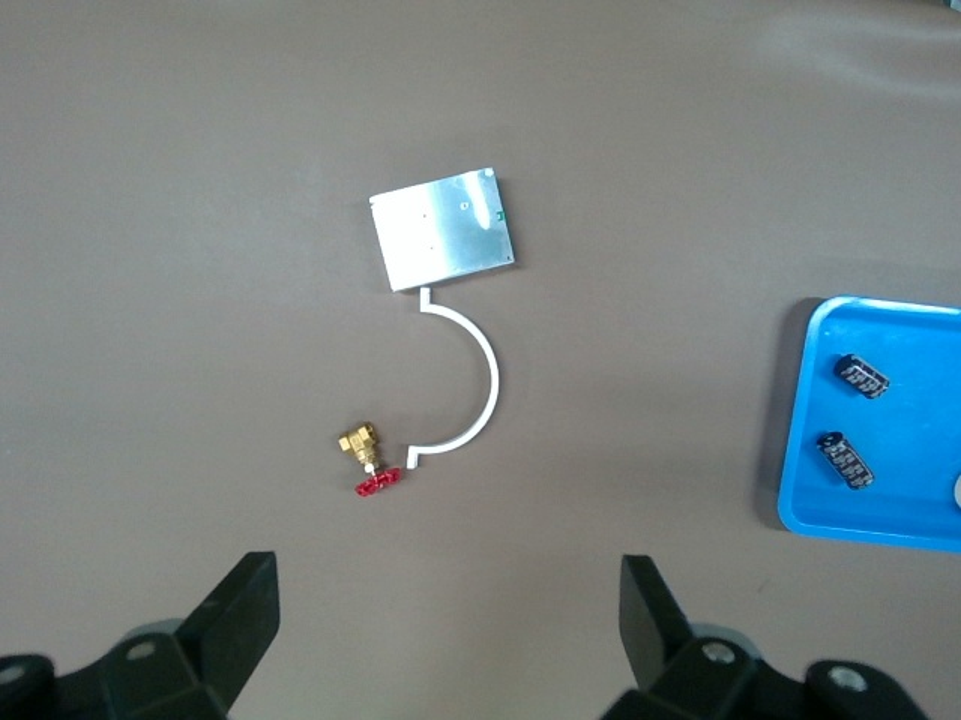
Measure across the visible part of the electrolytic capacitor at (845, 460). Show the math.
True span ≈ 7.1 cm
Edge pixels: (824, 433), (865, 485)
Apparent span = √((865 - 824)² + (485 - 433)²) = 66 px
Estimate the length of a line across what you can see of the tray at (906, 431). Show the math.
True span ≈ 26.0 cm
Edge pixels: (867, 540), (894, 302)
Apparent span = √((894 - 867)² + (540 - 302)²) = 240 px
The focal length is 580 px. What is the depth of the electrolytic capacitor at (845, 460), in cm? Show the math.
Depth = focal length × true span / apparent span = 580 × 7.1 / 66 = 62.4 cm
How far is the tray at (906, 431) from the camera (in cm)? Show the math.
Depth = focal length × true span / apparent span = 580 × 26.0 / 240 = 62.8 cm
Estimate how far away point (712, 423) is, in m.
0.650
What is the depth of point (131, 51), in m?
0.614
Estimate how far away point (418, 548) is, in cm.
66.8
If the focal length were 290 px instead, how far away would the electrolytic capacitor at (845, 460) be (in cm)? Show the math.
Depth = focal length × true span / apparent span = 290 × 7.1 / 66 = 31.2 cm
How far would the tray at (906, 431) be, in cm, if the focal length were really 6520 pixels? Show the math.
Depth = focal length × true span / apparent span = 6520 × 26.0 / 240 = 706.3 cm
